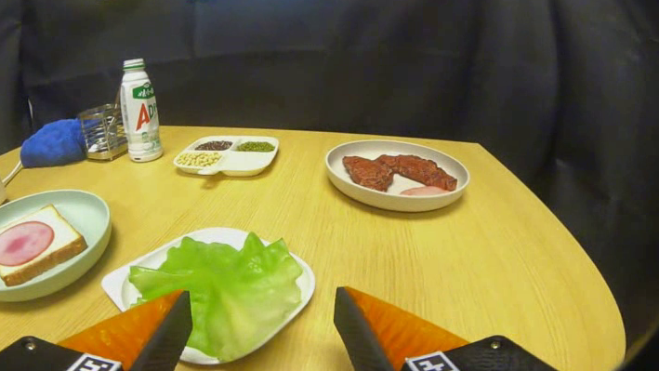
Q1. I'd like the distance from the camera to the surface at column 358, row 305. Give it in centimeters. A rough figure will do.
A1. 13

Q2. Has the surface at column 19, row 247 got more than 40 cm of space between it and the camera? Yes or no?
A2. no

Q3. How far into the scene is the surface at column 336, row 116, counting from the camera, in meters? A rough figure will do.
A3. 0.70

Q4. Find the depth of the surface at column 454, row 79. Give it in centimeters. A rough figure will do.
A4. 56

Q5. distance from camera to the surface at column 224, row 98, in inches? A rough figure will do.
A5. 29

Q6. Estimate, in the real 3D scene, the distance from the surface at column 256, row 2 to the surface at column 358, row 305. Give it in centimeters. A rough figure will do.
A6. 77

